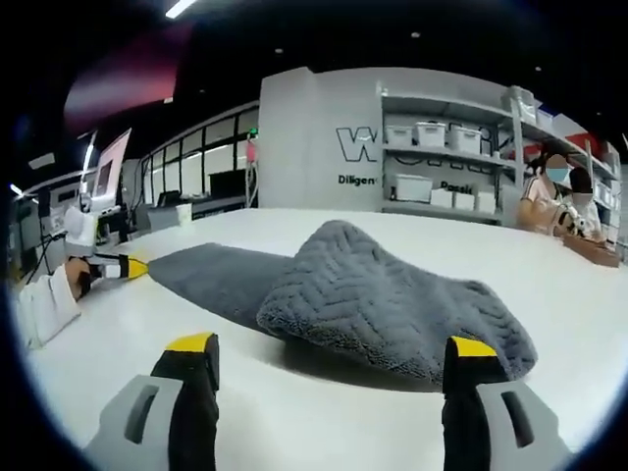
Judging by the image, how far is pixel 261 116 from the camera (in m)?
2.50

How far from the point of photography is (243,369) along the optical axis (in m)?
0.13

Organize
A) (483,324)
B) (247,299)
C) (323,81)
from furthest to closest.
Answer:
(323,81) → (247,299) → (483,324)

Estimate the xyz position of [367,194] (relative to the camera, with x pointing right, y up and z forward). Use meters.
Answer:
(0.526, 0.629, 2.554)

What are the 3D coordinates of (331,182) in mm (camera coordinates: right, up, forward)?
(69, 819, 2648)

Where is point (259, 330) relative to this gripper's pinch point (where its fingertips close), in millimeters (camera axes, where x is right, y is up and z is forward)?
(-76, -29, 56)

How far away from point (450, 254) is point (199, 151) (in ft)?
17.05

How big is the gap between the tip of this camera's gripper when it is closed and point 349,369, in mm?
45

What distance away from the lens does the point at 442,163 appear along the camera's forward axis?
212.6 cm

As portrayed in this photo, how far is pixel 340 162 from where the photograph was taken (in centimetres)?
254.5

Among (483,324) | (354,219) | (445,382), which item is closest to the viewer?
(445,382)

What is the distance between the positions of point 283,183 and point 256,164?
1.546 feet

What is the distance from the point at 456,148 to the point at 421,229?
160.0cm

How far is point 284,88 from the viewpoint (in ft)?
7.65

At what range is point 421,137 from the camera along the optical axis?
1.62 metres

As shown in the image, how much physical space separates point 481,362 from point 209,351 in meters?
0.13

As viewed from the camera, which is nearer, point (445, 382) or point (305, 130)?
point (445, 382)

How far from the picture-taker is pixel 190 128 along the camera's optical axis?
3.60 meters

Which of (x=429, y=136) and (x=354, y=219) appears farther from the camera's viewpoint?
(x=429, y=136)

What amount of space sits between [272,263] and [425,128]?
1.95 metres

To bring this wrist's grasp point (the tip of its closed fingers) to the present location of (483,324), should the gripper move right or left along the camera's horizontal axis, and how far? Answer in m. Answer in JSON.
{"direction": "right", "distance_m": 0.138}

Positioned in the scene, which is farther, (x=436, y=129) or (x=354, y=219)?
(x=436, y=129)

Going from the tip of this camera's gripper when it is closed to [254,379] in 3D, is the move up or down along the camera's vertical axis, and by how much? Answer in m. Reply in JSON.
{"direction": "down", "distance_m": 0.047}

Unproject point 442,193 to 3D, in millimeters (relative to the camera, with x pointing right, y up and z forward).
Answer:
(1177, 514, 1834)

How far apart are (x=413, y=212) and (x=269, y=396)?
250.8cm

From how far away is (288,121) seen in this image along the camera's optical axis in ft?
8.13

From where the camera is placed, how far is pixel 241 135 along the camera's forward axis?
11.236ft
